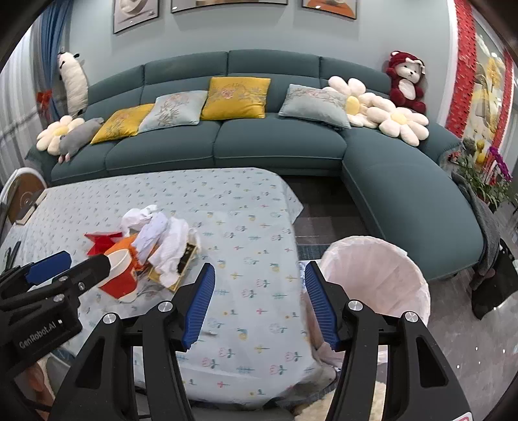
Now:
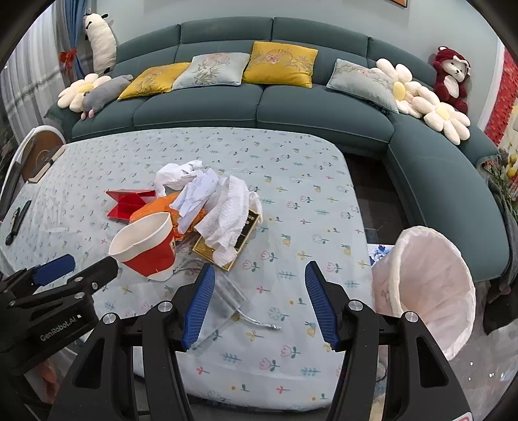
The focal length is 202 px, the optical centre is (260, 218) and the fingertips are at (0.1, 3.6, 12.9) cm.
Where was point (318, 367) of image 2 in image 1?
[251, 365]
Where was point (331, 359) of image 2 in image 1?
[263, 359]
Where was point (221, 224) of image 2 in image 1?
[162, 255]
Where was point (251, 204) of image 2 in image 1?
[191, 238]
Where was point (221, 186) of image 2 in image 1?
[168, 225]
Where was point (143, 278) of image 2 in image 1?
[116, 301]
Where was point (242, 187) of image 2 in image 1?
[180, 226]
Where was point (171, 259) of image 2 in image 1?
[133, 284]
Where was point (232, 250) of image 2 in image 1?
[176, 275]
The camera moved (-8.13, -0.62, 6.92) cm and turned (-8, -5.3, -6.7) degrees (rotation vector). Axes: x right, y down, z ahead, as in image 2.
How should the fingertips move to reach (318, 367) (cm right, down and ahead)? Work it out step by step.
In image 1: (251, 365)
Lens distortion: too large to triangulate
Depth by eye ≈ 18.5 cm
Right of the camera ≈ 6.9 cm
Down from the camera ≈ 17.8 cm
From the fingertips = (right, down, depth) − fingertips = (6.9, 17.8, 18.5) − (0.1, 3.6, 12.9) = (6.8, 14.2, 5.6) cm
Is that point where the fingertips would close? no
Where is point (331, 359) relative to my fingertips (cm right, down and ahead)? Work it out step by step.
In image 1: (263, 359)
Lens distortion: too large to triangulate
Depth by eye ≈ 19.0 cm
Right of the camera ≈ 8.7 cm
Down from the camera ≈ 17.4 cm
From the fingertips = (right, down, depth) − fingertips = (8.7, 17.4, 19.0) − (0.1, 3.6, 12.9) = (8.6, 13.8, 6.1) cm
Is that point where the fingertips would close? no
